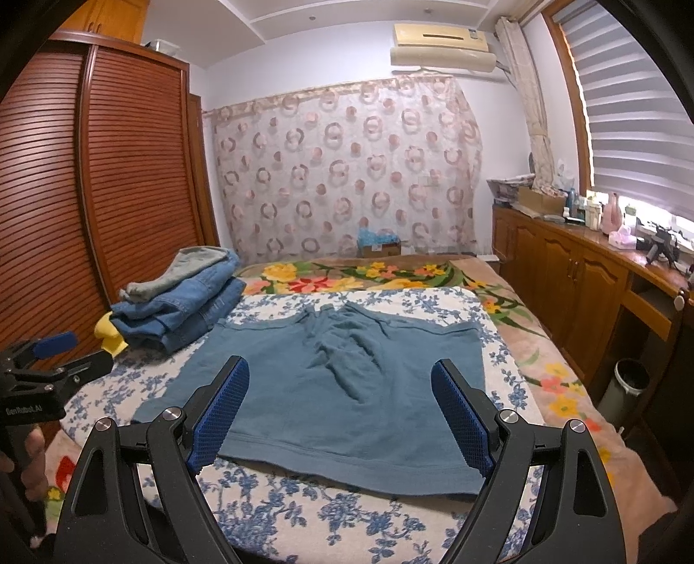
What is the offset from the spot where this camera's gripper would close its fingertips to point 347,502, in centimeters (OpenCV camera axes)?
(0.5, 14.0, 3.9)

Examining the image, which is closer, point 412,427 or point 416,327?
point 412,427

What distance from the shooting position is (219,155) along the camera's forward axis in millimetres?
2052

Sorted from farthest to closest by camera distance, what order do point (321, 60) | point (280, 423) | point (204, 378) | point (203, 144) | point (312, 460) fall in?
point (203, 144) > point (321, 60) > point (204, 378) > point (280, 423) > point (312, 460)

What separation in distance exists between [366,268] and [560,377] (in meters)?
1.106

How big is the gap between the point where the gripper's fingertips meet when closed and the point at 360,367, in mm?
198

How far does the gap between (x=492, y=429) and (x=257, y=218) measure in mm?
2426

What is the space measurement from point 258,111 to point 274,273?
60.35 inches

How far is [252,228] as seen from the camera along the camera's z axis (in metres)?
2.304

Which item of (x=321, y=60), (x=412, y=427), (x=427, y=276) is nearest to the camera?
(x=412, y=427)

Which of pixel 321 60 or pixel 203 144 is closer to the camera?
pixel 321 60

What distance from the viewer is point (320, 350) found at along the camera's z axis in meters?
0.355

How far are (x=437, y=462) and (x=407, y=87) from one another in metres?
2.342

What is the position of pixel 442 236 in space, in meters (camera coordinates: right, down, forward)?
(0.858, -0.430, 2.086)

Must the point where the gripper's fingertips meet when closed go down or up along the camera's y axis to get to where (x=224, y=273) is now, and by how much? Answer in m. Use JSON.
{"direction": "up", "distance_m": 0.067}

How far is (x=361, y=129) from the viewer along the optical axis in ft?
6.139

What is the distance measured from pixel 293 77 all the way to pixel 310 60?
212 mm

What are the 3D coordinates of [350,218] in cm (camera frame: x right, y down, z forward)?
(9.2, -57.5, 217.8)

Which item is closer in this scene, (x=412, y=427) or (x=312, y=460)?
(x=312, y=460)

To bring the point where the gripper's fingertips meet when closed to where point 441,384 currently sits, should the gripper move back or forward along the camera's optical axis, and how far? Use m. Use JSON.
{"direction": "back", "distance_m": 0.030}

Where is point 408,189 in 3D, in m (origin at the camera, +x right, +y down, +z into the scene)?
(0.560, -0.794, 2.015)

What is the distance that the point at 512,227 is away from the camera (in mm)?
1661

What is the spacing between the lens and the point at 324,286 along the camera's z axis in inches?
52.08

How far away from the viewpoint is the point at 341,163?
200.9cm

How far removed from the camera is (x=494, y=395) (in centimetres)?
24.6

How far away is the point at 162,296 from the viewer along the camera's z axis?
384 mm

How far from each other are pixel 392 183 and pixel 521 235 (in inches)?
42.74
